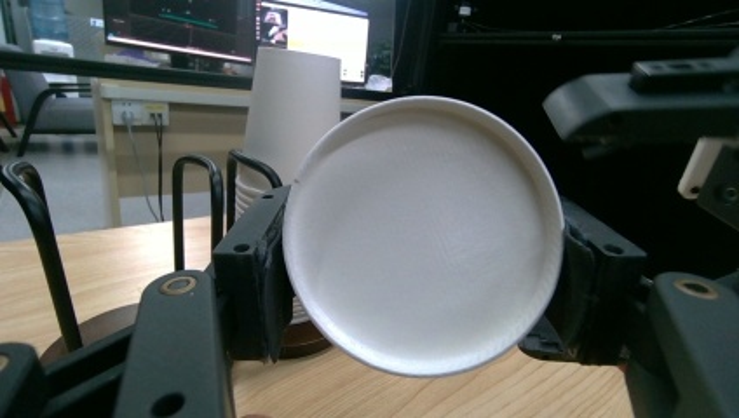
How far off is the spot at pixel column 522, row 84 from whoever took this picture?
1.21 m
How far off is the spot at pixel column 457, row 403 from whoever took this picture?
0.24 m
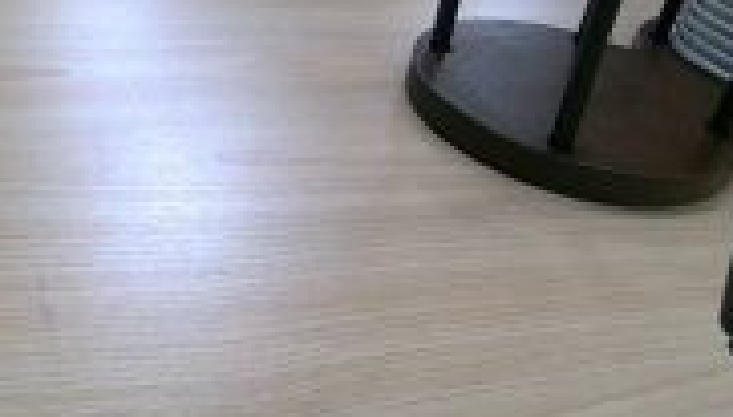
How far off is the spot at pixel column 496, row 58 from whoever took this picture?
0.31 m
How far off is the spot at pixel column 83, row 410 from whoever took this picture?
0.16 m
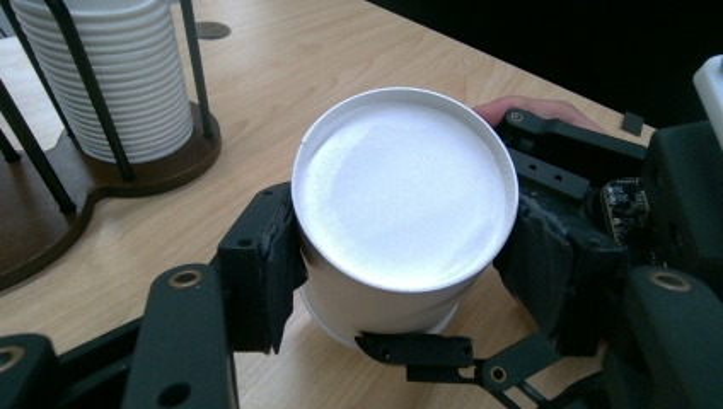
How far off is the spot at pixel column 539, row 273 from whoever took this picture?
0.08 m
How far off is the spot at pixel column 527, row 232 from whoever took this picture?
0.09 m
